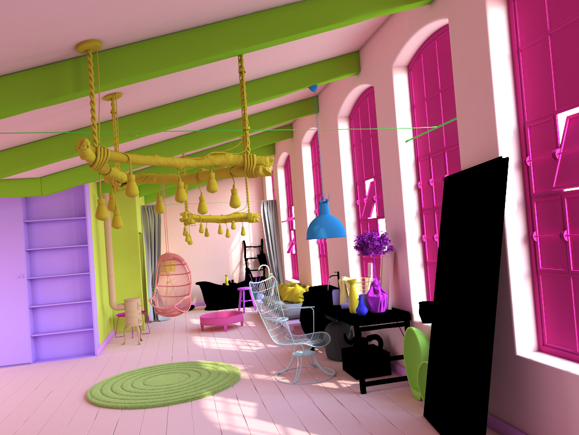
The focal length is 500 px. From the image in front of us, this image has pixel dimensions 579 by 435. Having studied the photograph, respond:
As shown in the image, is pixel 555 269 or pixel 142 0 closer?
pixel 142 0

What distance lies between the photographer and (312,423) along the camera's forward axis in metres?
4.66

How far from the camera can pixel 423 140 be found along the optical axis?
5542mm

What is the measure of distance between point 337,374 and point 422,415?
1687mm

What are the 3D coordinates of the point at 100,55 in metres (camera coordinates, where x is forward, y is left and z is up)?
(3.98, 1.50, 1.33)

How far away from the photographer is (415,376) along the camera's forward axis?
17.3 ft

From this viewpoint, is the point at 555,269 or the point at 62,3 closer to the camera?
the point at 62,3

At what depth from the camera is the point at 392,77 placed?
224 inches

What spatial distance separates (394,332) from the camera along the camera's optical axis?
6.13 metres

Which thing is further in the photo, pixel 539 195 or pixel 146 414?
pixel 146 414

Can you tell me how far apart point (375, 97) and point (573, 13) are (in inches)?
115

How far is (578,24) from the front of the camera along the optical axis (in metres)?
3.35

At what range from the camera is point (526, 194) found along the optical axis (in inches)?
155

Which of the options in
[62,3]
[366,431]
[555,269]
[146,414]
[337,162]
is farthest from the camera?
[337,162]

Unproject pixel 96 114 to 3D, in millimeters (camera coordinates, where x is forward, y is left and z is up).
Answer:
(5545, 2129, 1199)

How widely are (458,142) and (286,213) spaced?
785 cm

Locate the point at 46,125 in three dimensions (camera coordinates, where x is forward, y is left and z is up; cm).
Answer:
(532, 258, 104)

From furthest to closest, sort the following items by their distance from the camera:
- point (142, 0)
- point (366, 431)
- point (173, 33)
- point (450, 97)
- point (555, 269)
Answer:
point (450, 97) > point (366, 431) > point (173, 33) > point (555, 269) > point (142, 0)

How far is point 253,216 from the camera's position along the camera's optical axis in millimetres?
9848

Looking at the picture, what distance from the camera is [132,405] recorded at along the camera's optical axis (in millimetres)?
5498

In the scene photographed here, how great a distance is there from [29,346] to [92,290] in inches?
51.2

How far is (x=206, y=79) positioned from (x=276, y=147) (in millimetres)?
6738

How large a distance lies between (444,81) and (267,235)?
823 cm
